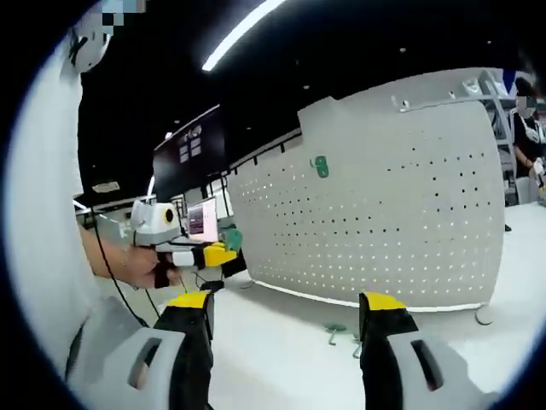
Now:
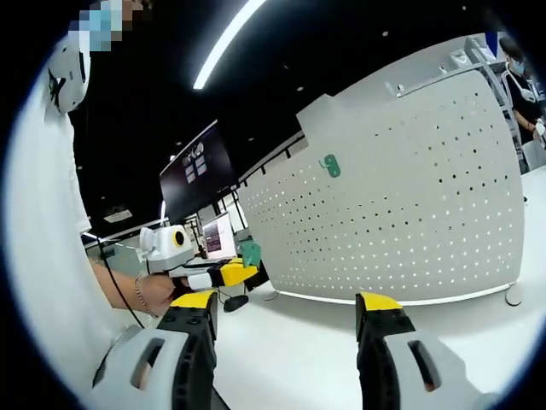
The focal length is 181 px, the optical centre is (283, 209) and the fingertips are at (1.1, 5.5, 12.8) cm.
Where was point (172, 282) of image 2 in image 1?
[157, 256]
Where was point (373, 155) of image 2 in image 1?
[363, 162]
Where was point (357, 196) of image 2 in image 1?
[342, 198]
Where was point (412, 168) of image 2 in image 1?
[398, 180]
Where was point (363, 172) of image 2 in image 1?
[351, 176]
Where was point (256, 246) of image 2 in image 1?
[239, 234]
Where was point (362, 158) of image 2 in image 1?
[351, 163]
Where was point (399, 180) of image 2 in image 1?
[384, 190]
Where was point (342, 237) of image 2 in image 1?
[322, 235]
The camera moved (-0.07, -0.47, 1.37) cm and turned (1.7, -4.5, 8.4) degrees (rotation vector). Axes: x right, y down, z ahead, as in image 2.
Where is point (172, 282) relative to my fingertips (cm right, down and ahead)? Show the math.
Match in image 1: (157, 256)
Lens distortion: too large to triangulate
Estimated depth ≈ 21.6 cm
Right of the camera ≈ -16.4 cm
Down from the camera ≈ 10.7 cm
Offset = (right, down, depth) - fingertips = (-16.4, 10.7, 21.6) - (1.1, 5.5, 12.8) = (-17.5, 5.2, 8.8) cm
Would closing now pinch that exact spot? no
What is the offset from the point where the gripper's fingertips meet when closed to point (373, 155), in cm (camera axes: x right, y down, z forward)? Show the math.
Match in image 1: (363, 162)
Lens distortion: too large to triangulate
Estimated depth ≈ 26.7 cm
Right of the camera ≈ 15.1 cm
Down from the camera ≈ -9.2 cm
Offset = (right, down, depth) - fingertips = (15.1, -9.2, 26.7) - (1.1, 5.5, 12.8) = (14.0, -14.7, 13.9) cm
Would closing now pinch that exact spot? no
